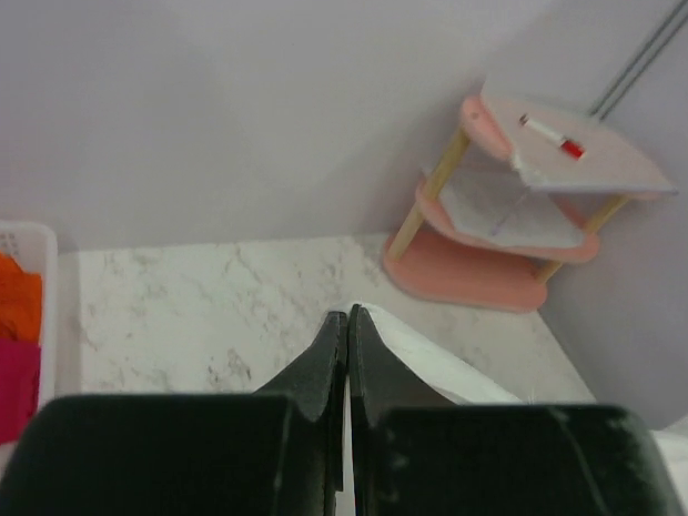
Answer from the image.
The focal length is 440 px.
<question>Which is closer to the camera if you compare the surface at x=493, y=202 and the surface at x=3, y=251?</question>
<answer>surface at x=3, y=251</answer>
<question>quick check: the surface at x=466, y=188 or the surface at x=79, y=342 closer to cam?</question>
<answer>surface at x=79, y=342</answer>
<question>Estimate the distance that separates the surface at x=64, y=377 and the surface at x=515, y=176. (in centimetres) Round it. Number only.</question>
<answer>87</answer>
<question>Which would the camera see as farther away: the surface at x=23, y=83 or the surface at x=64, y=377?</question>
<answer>surface at x=64, y=377</answer>
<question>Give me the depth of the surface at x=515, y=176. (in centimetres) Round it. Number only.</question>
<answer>91</answer>
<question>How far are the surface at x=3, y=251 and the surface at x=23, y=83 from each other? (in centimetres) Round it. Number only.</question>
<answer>24</answer>
